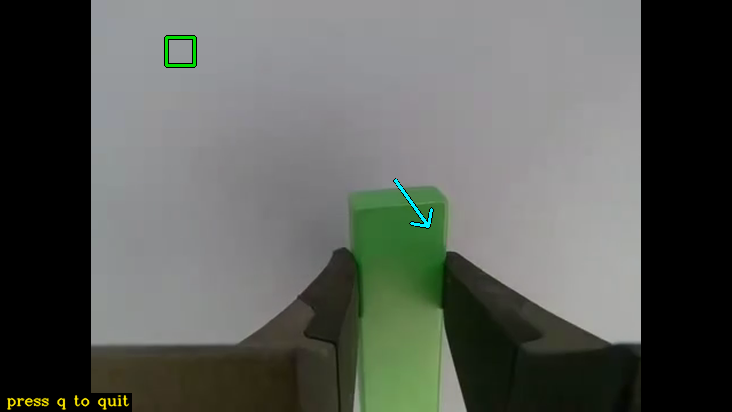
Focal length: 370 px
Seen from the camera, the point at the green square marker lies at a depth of 3.8 inches.
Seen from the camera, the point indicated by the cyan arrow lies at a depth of 3.8 inches.
